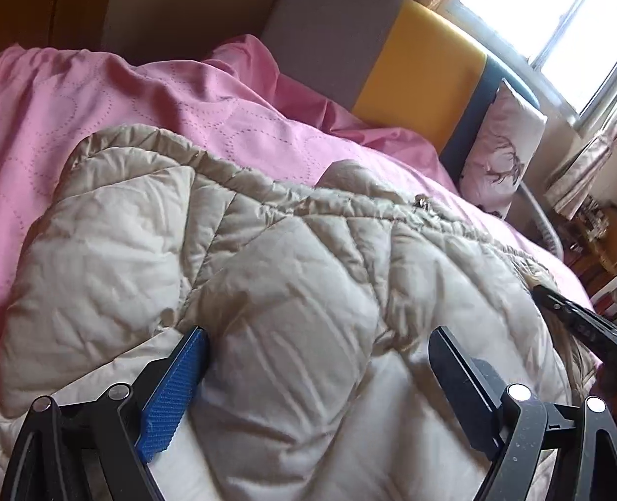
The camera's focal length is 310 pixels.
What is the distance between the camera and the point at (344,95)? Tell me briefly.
The point at (344,95) appears at a camera distance of 89.1 cm.
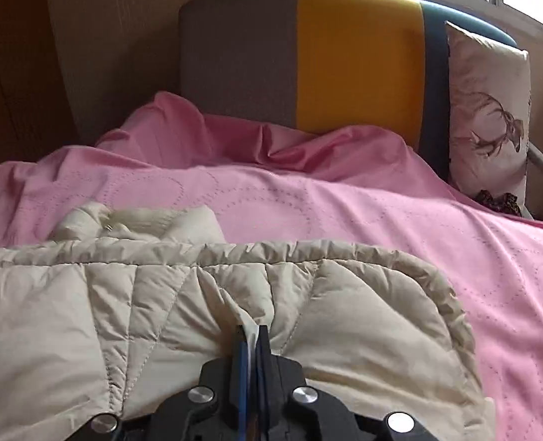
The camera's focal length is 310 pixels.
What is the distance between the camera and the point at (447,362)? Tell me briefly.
The point at (447,362) appears at a camera distance of 11.6 cm.
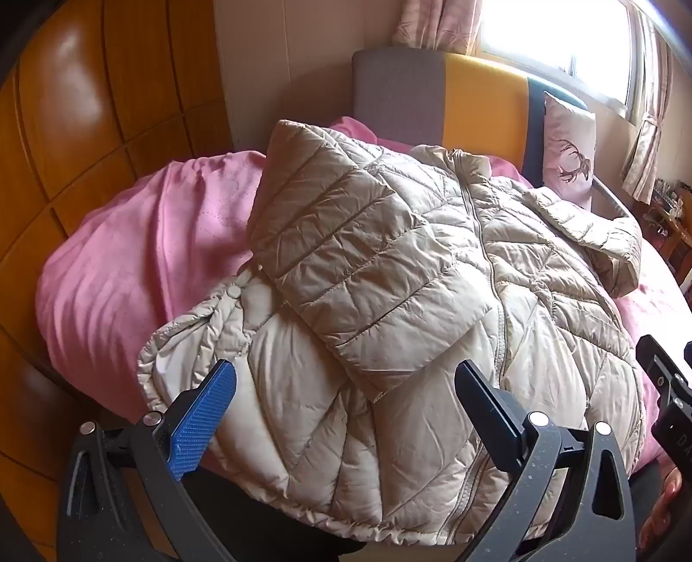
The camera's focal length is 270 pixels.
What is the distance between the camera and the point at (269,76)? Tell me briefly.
The point at (269,76) appears at a camera distance of 110.7 cm.
